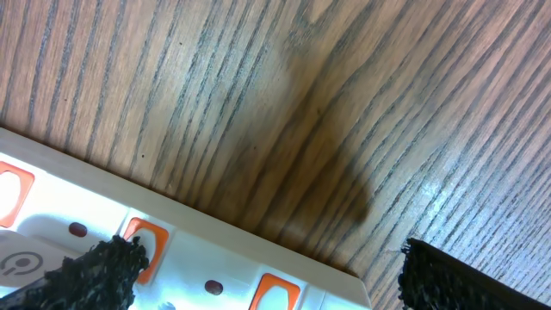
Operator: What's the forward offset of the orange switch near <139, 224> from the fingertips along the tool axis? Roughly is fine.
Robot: 12 mm
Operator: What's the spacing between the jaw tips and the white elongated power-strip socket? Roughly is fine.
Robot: 23 mm
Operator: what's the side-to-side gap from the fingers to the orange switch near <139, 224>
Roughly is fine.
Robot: 50 mm left
